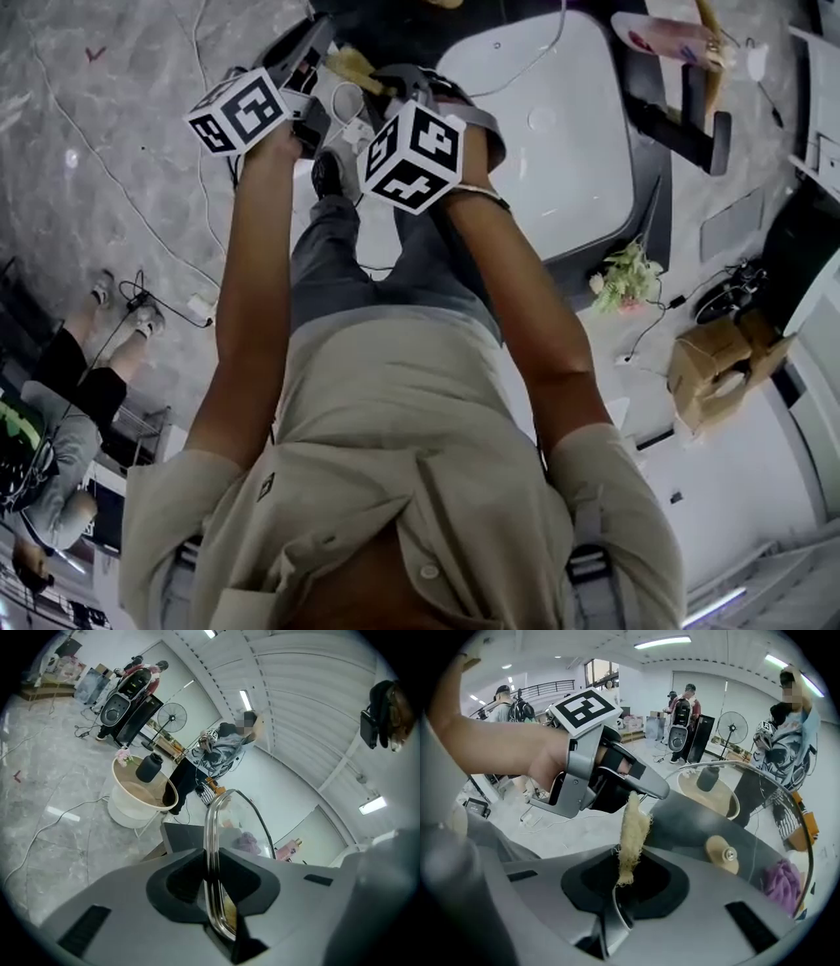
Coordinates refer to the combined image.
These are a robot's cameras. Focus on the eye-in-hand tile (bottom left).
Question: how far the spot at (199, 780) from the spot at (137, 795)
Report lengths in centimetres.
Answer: The actual distance between the spot at (199, 780) and the spot at (137, 795) is close to 65.4 cm.

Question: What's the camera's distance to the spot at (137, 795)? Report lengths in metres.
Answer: Measured from the camera, the spot at (137, 795) is 0.882 m away.

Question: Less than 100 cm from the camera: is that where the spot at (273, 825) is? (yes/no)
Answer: No.

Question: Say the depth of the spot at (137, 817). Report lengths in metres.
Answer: The camera is separated from the spot at (137, 817) by 0.679 m.

